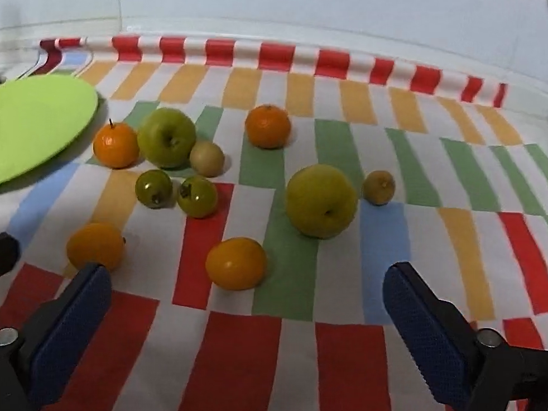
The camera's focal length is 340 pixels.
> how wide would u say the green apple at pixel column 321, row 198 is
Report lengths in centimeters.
That'd be about 4.7 centimetres.
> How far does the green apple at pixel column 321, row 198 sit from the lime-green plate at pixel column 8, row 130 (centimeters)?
Roughly 33.1 centimetres.
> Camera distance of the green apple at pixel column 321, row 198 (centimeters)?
That's 21.1 centimetres.
